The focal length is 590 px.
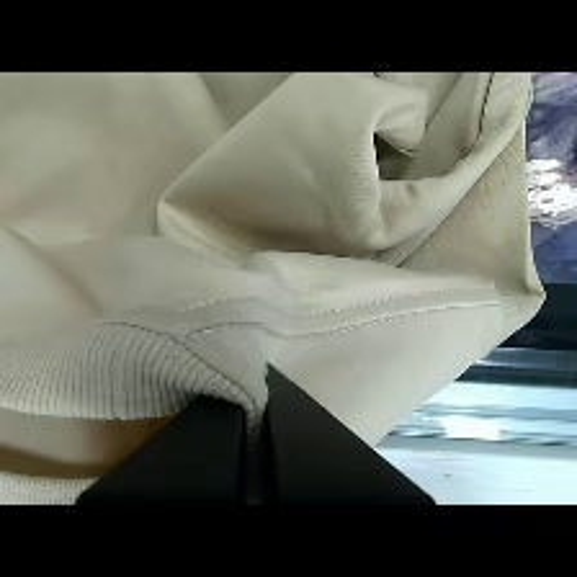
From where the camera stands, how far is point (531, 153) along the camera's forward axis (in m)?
0.307

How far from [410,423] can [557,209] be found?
15.1cm

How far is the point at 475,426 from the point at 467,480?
0.039 meters

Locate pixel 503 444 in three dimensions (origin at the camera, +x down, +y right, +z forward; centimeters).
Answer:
(7.9, 16.0, 37.3)

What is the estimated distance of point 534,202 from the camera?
0.316 metres

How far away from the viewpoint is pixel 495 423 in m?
0.370

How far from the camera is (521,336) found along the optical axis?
349mm

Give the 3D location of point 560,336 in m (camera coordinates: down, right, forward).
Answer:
(0.010, 0.182, 0.347)

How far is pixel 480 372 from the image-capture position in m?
0.360

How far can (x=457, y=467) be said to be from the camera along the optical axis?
0.381m

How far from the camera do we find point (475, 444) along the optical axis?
0.375m

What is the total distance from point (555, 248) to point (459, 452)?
139 mm

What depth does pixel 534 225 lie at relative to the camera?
32.1 centimetres

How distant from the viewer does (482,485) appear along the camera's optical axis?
38.3 cm

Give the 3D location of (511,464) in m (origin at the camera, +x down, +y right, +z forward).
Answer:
(0.093, 0.167, 0.377)
